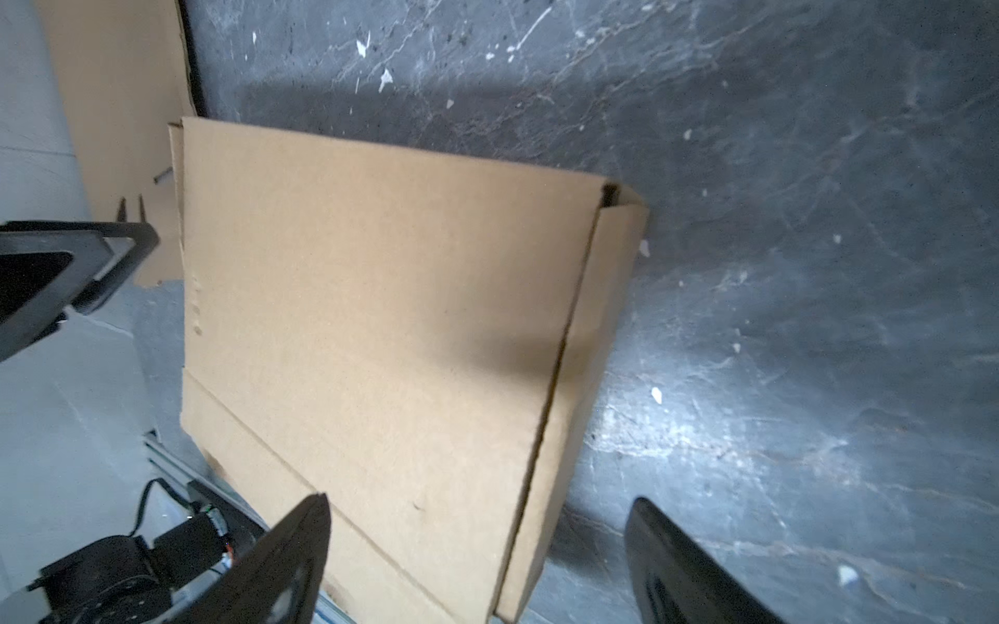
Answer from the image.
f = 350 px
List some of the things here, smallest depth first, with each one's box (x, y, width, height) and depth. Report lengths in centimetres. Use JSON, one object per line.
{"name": "brown cardboard box", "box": [173, 118, 473, 506], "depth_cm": 13.6}
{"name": "brown cardboard box", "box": [36, 0, 158, 285], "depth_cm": 37.6}

